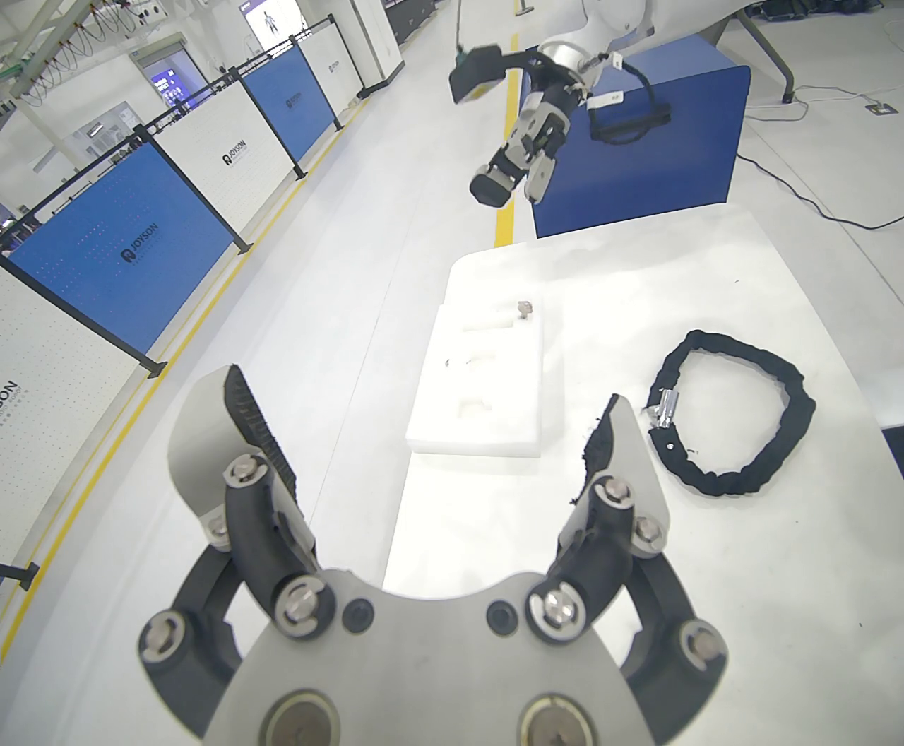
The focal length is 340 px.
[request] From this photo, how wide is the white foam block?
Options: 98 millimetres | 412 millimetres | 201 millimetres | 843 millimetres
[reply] 201 millimetres
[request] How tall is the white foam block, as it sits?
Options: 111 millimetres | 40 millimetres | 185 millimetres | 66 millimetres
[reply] 40 millimetres
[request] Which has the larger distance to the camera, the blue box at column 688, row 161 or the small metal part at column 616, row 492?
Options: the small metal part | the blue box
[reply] the blue box
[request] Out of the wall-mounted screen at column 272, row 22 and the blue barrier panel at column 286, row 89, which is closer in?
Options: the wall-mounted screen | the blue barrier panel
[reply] the blue barrier panel
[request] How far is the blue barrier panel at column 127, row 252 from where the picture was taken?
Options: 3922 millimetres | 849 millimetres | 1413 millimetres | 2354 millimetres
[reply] 2354 millimetres
